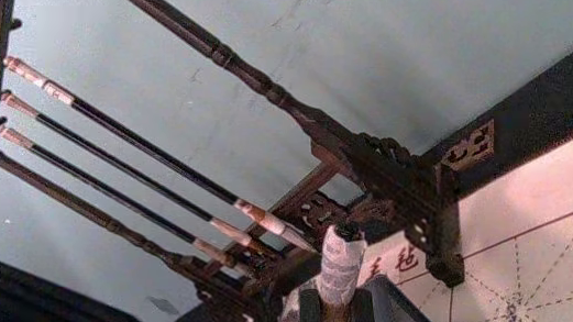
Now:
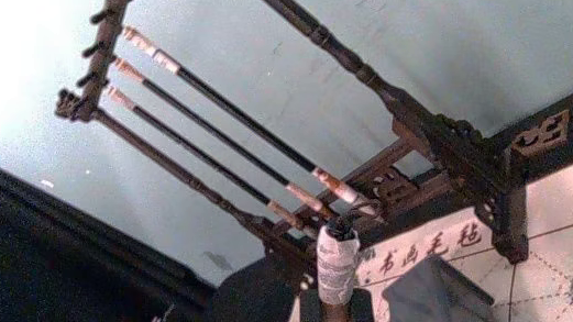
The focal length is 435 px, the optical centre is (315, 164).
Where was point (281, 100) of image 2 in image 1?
[206, 130]
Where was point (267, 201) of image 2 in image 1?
[192, 239]
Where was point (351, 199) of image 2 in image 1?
[279, 230]
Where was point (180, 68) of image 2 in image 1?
[75, 100]
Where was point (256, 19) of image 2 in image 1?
[170, 45]
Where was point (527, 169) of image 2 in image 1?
[458, 185]
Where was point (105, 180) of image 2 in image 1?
[27, 229]
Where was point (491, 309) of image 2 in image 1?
out of view
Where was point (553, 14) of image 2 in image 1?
[468, 26]
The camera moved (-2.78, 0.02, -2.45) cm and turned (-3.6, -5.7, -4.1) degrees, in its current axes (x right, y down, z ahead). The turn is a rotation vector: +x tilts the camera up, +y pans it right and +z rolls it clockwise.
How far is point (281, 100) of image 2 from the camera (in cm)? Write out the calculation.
Match in image 1: (206, 130)
Lens distortion: small
Corrected for the turn = (206, 130) rotated by (3.6, 5.7, 4.1) degrees = (254, 97)
Shift in x = 254 - 281 = -27 px
Pixels from centre = 254 - 315 = -61 px
Depth = (focal length * move right - pixels from centre * move ahead) / shift = (435 * (-2.78) - (-61) * (-2.45)) / (-27) = (-1209.3 - 149.45) / (-27) = -1358.75 / (-27) = 50.3 cm
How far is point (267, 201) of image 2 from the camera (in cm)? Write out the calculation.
Match in image 1: (192, 239)
Lens distortion: small
Corrected for the turn = (192, 239) rotated by (3.6, 5.7, 4.1) degrees = (234, 203)
Shift in x = 234 - 267 = -33 px
Pixels from centre = 234 - 315 = -81 px
Depth = (focal length * move right - pixels from centre * move ahead) / shift = (435 * (-2.78) - (-81) * (-2.45)) / (-33) = (-1209.3 - 198.45) / (-33) = -1407.75 / (-33) = 42.7 cm
